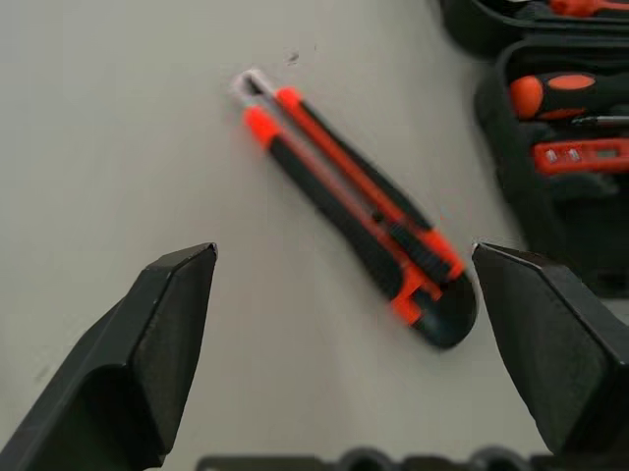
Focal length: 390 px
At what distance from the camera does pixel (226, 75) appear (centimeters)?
The camera is 19.0 centimeters from pixel (226, 75).
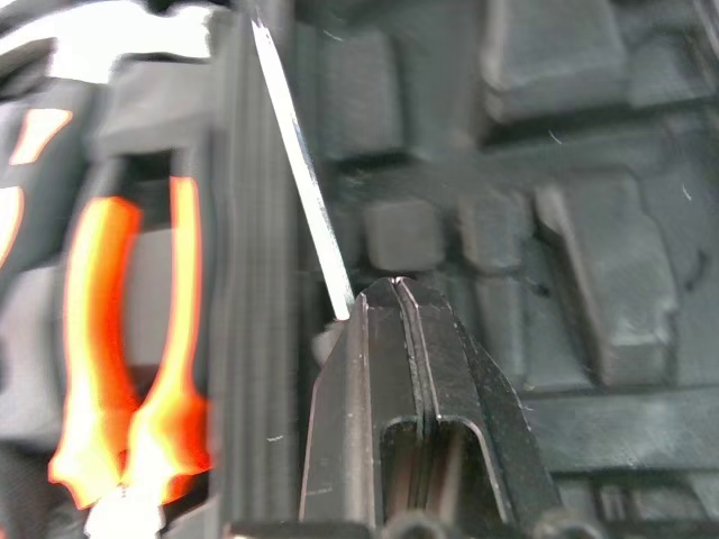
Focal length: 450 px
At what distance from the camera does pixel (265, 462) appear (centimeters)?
The camera is 9.6 centimeters from pixel (265, 462).
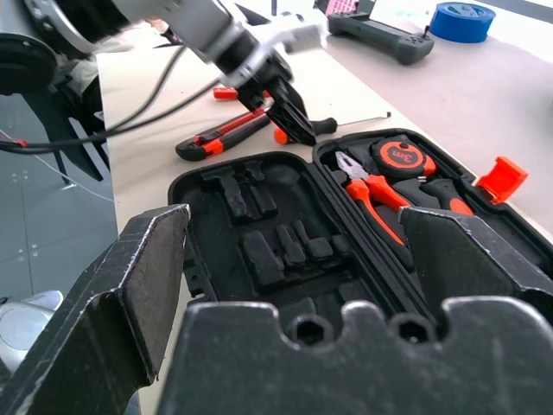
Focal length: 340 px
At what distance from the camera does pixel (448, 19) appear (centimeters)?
The camera is 65.2 centimeters from pixel (448, 19).
